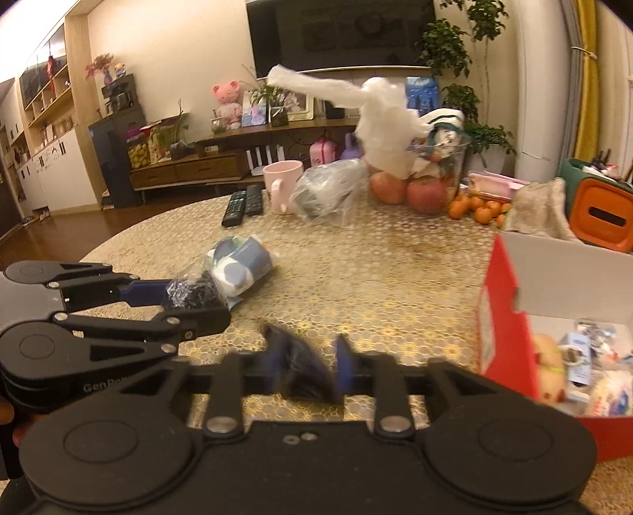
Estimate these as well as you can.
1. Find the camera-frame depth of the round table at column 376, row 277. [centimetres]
Relative to the camera, the round table at column 376, row 277 sits at a depth of 39.8 cm.
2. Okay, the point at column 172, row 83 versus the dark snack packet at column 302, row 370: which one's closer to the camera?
Comparing how far the point at column 172, row 83 and the dark snack packet at column 302, row 370 are from the camera, the nearer is the dark snack packet at column 302, row 370.
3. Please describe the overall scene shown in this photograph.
Black grippers are positioned over a table with a patterned gold covering in a living area. Various household items are on the table, including a pink mug, remote controls, fruit and an open red and white box. A television, a low wooden cabinet and a leafy plant are visible in the background.
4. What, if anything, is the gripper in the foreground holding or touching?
The foreground gripper appears to have a small, dark, blurred item between its jaws.
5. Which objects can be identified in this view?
The view includes black grippers, a pink mug, two black remote controls, plastic bags, fruit, an open red and white box, a pink teddy bear, a television and a leafy plant.
